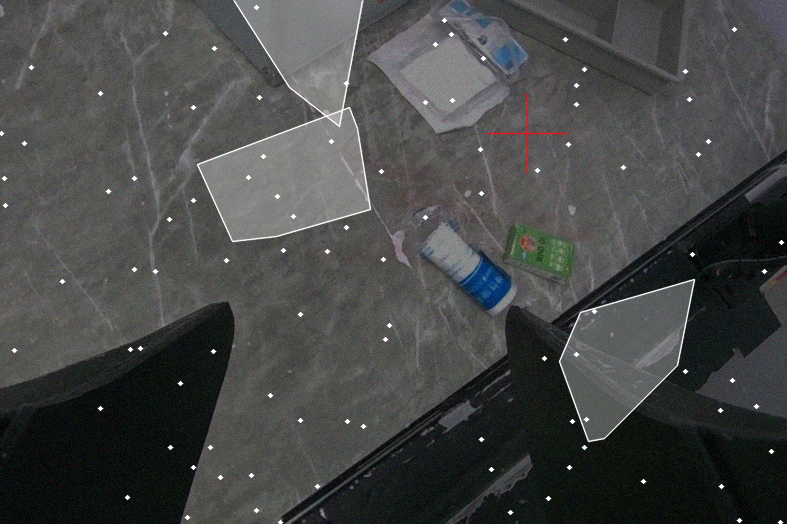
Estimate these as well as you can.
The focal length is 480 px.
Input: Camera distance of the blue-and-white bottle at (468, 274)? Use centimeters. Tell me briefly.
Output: The blue-and-white bottle at (468, 274) appears at a camera distance of 37.6 cm.
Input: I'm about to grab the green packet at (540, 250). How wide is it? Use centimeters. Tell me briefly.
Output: For the green packet at (540, 250), the width is 3.8 cm.
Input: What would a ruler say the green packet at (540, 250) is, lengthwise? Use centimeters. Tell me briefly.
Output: Tip to tip, the green packet at (540, 250) measures about 6.1 cm.
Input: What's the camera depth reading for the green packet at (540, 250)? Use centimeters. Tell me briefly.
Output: Relative to the camera, the green packet at (540, 250) sits at a depth of 40.8 cm.
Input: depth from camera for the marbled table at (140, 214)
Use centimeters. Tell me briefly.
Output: The marbled table at (140, 214) appears at a camera distance of 35.1 cm.
